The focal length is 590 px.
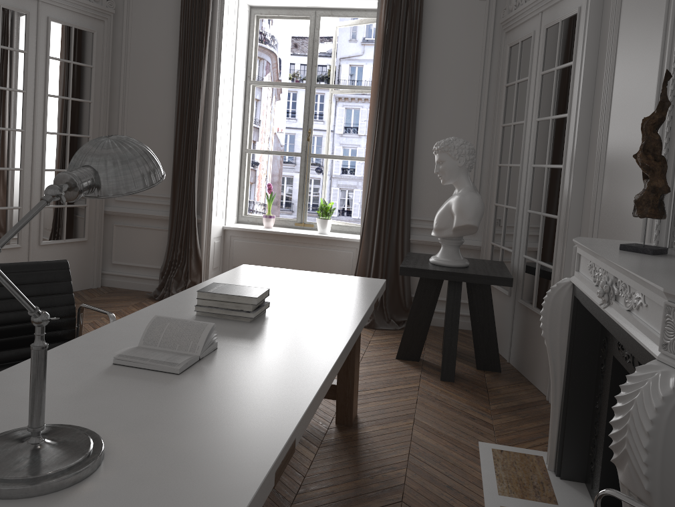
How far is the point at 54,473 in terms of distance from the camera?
1.19 m

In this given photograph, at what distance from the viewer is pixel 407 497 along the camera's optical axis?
104 inches

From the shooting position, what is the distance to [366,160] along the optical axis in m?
5.33

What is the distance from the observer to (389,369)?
4.25 m

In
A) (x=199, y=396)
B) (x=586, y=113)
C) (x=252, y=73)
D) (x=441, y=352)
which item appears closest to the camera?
(x=199, y=396)

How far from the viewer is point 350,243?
593cm

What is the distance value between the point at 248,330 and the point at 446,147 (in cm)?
238

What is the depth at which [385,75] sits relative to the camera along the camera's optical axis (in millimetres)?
5217

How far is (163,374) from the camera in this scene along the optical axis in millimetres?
1807

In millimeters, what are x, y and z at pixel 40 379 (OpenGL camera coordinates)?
(-609, -257, -1237)

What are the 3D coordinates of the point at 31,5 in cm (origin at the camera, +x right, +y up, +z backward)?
(-261, 211, -488)

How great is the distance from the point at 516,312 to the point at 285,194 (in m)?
5.35

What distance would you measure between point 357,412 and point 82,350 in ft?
6.23

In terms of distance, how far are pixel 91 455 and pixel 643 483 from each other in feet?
4.37

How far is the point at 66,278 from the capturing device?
8.27ft

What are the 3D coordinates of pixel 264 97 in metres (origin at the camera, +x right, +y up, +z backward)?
(-1.12, 2.40, -8.97)

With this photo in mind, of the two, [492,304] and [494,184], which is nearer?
[492,304]

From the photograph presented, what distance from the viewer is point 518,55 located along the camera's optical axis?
4582 mm

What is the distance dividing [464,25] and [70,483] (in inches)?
194

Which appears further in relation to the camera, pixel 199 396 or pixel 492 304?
pixel 492 304

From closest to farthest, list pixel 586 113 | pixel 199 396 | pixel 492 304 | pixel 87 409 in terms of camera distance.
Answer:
pixel 87 409, pixel 199 396, pixel 586 113, pixel 492 304

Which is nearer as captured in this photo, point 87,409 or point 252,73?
point 87,409

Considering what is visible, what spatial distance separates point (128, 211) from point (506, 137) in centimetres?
370
